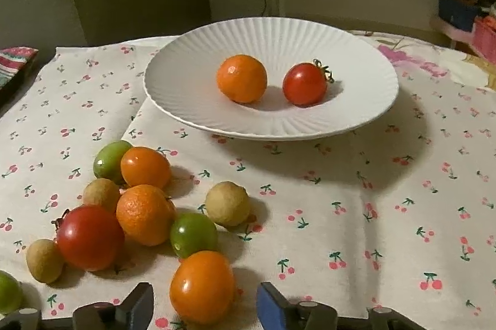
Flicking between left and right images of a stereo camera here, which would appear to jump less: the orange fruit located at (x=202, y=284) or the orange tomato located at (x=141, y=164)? The orange tomato.
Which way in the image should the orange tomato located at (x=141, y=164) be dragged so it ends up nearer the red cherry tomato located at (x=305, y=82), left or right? Right.
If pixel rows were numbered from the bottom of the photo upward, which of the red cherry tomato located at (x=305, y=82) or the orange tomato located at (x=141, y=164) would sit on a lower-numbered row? The orange tomato.
